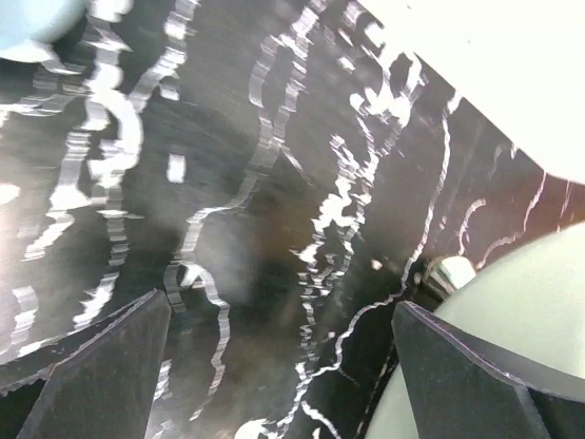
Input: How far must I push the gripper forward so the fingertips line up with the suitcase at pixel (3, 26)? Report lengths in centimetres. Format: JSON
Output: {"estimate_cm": 3.6}
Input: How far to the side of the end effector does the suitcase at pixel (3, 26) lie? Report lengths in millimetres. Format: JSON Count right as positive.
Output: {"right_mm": -72}
